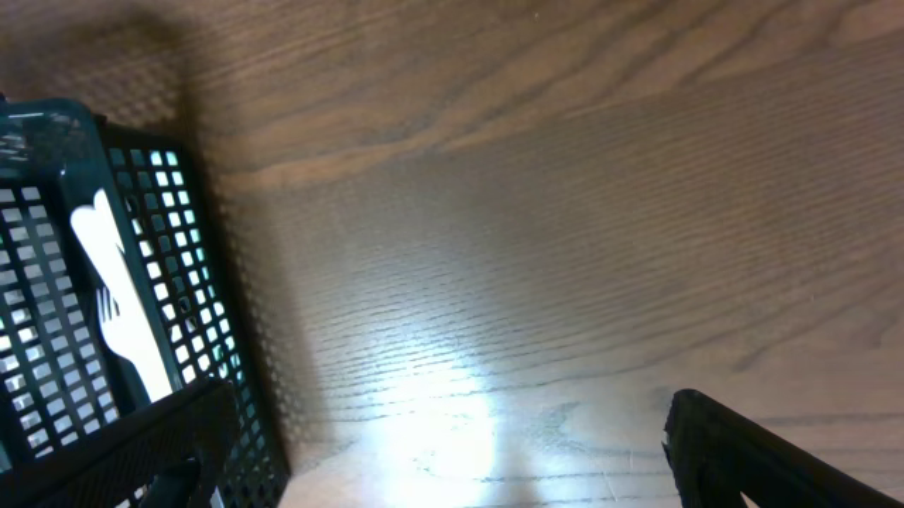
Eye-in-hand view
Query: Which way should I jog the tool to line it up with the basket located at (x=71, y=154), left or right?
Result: Left
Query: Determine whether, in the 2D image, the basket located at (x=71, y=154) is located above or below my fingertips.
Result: Above
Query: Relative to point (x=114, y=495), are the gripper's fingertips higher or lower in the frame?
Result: Higher
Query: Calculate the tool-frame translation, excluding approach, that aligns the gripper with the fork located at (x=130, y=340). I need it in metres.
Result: Left: 0.226 m / down: 0.120 m
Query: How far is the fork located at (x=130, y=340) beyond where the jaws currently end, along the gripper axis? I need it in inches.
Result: About 7.6 in
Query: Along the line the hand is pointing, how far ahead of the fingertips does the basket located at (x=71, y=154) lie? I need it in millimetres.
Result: About 215 mm
